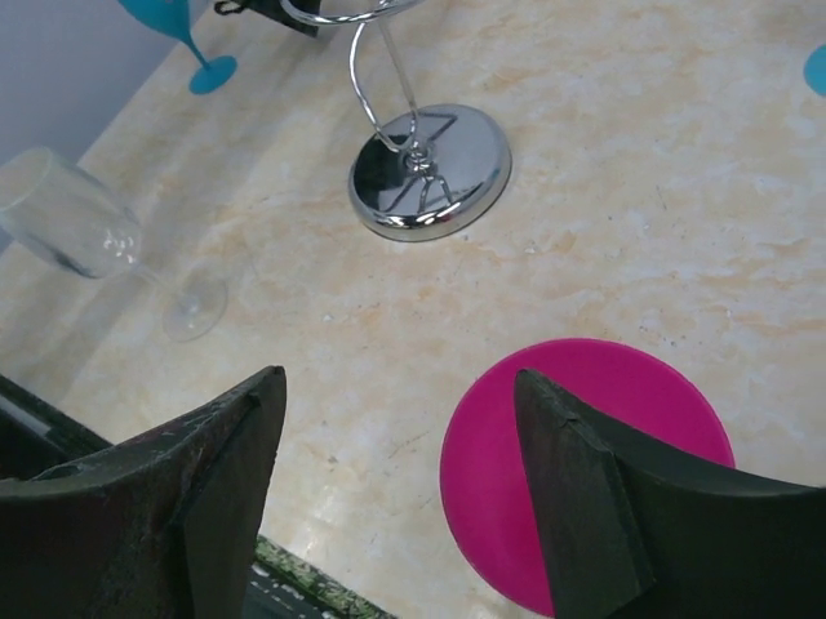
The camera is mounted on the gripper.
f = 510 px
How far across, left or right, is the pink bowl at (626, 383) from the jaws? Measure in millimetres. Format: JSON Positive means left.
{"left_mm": -70}
